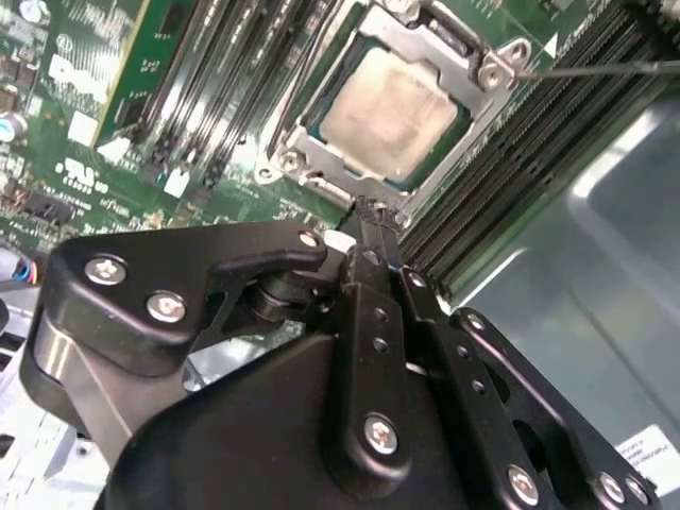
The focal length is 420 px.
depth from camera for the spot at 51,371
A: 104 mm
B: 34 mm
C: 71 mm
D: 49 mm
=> C
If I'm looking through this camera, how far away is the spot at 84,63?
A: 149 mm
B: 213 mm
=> A
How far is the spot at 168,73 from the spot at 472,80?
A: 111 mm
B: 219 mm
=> A
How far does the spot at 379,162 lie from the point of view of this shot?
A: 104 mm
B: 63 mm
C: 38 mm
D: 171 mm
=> D
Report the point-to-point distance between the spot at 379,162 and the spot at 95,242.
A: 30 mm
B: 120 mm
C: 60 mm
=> B
